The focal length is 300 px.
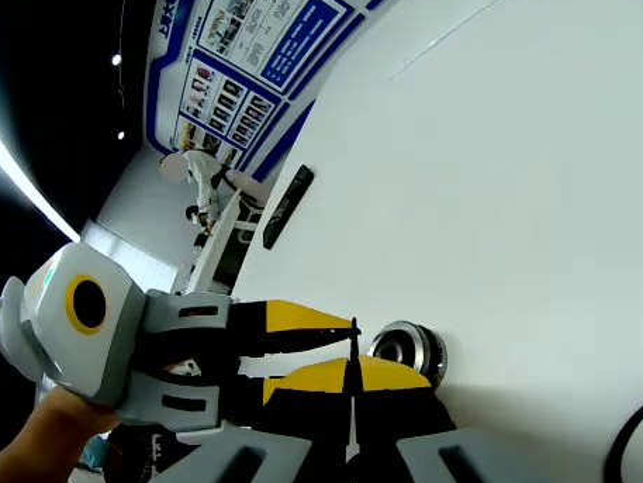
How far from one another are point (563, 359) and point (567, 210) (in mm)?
68

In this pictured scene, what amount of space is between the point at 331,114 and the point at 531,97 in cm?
52.1

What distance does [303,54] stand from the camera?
213.0 centimetres

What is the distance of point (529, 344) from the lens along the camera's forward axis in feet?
0.318

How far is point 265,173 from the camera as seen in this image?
3.789 meters

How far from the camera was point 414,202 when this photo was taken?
0.710 feet

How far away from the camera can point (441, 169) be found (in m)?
0.202

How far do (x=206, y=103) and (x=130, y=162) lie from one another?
6.184 ft

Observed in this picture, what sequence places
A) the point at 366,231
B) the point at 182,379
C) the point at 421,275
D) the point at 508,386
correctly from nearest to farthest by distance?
1. the point at 508,386
2. the point at 182,379
3. the point at 421,275
4. the point at 366,231

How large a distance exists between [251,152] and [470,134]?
141.09 inches

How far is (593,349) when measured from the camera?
0.229 feet

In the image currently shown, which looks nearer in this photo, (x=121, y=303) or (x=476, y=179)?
(x=121, y=303)

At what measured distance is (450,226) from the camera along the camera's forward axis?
0.171 meters

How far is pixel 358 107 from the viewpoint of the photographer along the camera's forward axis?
0.466 m

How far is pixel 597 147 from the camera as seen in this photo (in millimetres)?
92

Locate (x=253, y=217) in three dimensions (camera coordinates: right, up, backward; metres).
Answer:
(-0.509, 0.174, -2.196)

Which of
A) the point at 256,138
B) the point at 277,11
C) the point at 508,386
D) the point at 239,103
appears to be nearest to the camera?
the point at 508,386

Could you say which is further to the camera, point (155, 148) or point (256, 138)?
point (155, 148)

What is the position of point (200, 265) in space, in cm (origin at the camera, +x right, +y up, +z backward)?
(-92.3, -19.2, -213.9)

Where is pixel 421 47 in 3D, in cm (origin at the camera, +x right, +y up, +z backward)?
(14.0, 28.3, -34.9)

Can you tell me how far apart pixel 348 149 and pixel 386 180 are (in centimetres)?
15.6

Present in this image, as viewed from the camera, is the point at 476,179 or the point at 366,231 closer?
the point at 476,179

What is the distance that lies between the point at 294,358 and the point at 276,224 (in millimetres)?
285
